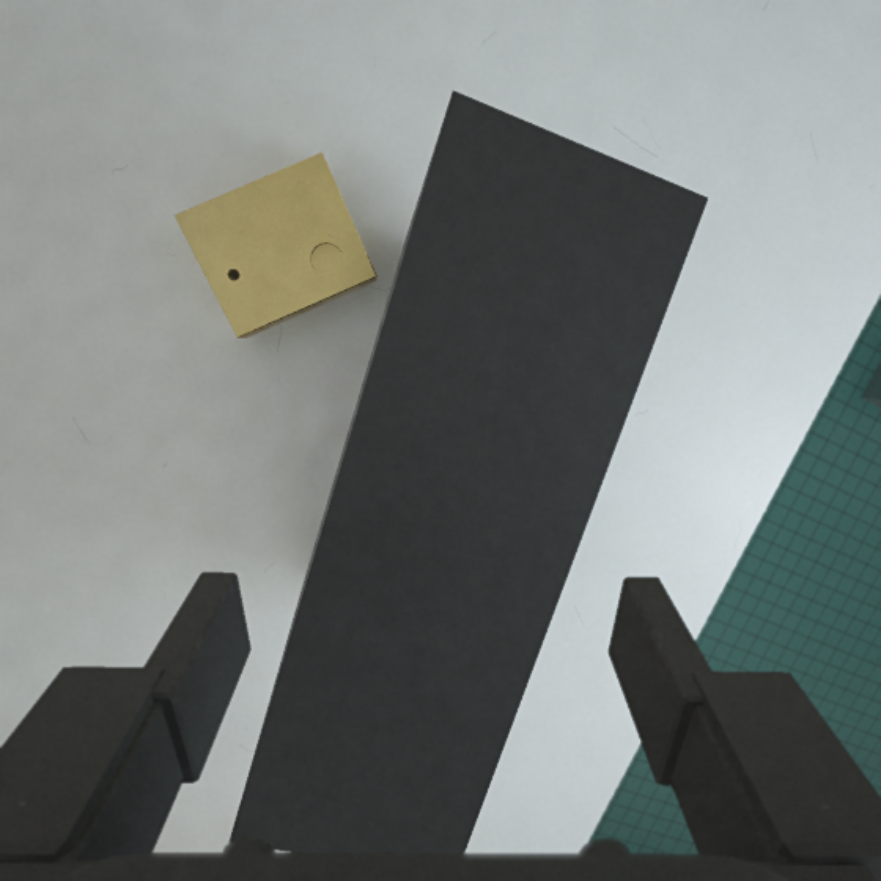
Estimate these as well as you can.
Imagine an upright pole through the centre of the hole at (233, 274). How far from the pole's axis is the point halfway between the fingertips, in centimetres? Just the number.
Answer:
11.3
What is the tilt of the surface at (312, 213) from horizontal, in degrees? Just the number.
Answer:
0
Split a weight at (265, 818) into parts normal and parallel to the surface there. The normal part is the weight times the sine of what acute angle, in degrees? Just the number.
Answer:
90
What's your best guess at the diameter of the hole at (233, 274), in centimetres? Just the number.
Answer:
0.5
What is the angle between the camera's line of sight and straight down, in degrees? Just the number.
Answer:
13
